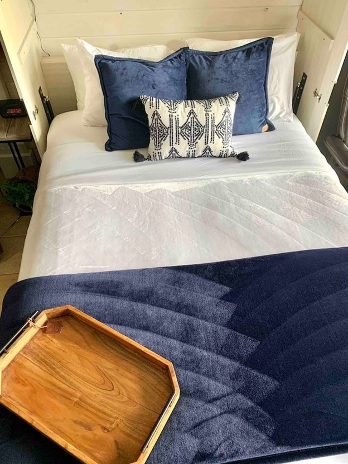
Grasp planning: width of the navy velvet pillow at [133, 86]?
Close to 0.55m.
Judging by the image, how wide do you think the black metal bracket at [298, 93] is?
0.05m wide.
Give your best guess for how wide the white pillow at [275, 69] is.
Best guess: 0.69m.
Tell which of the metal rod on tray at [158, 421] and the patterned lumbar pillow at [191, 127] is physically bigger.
It's the patterned lumbar pillow.
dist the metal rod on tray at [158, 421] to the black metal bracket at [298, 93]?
Approximately 2.32m.
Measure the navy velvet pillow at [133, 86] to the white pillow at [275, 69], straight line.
About 0.89m, straight-line.
